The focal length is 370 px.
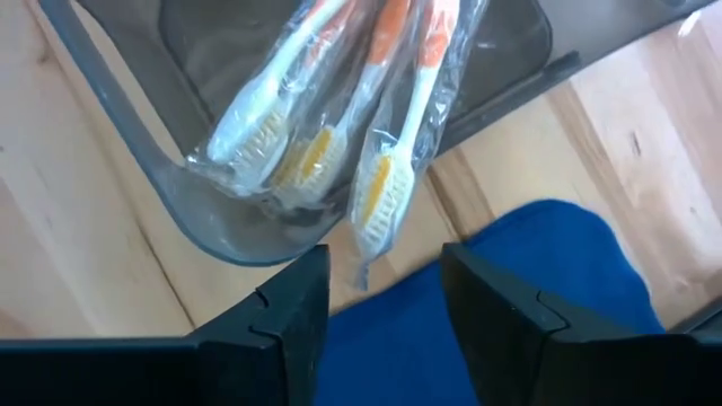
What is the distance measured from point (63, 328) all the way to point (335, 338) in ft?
0.400

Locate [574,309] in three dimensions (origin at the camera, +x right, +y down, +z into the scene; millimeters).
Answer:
(40, 21, 69)

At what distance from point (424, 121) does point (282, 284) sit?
2.79 inches

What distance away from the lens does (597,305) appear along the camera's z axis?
0.188 metres

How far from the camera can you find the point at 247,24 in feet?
0.567

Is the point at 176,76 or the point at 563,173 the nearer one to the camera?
the point at 176,76

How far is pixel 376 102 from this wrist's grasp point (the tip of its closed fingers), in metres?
0.058

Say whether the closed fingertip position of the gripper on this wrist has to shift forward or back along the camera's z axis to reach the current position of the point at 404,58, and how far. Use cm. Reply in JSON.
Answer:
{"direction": "forward", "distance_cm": 1.9}

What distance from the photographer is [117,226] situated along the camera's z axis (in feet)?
0.545

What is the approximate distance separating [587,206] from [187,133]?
0.670ft

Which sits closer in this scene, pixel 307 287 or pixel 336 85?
pixel 307 287

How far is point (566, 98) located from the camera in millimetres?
192

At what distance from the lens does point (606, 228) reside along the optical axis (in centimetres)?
19.3

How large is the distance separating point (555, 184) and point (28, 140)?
9.92 inches

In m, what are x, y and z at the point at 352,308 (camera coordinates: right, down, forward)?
(-0.003, 0.052, 0.177)

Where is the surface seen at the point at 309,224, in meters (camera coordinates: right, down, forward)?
(-0.022, 0.011, 0.167)

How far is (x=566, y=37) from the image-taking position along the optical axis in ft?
0.626

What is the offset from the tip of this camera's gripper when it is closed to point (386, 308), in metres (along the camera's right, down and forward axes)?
(0.003, 0.034, 0.070)

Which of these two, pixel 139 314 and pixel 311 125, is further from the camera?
pixel 139 314

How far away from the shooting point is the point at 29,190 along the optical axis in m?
0.162

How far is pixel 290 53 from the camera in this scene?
0.123m

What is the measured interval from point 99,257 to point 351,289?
11.6cm

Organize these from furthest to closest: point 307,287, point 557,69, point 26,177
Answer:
1. point 557,69
2. point 26,177
3. point 307,287

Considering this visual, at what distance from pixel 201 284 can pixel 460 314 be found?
0.126 meters

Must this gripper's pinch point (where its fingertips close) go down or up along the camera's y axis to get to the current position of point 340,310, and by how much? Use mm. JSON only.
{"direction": "down", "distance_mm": 35}

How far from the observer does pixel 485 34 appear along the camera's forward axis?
0.610 feet

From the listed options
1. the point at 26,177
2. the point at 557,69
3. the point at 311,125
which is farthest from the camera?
the point at 557,69
